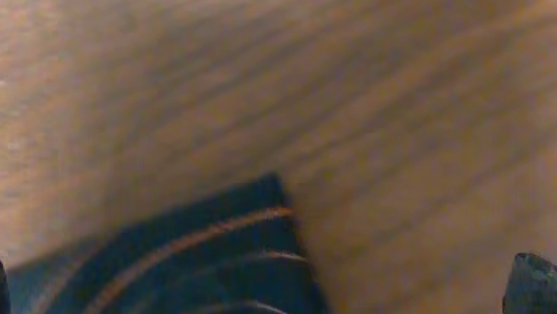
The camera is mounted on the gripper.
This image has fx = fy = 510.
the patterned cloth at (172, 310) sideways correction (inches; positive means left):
+0.8
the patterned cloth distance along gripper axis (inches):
0.8
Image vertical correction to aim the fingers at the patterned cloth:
down
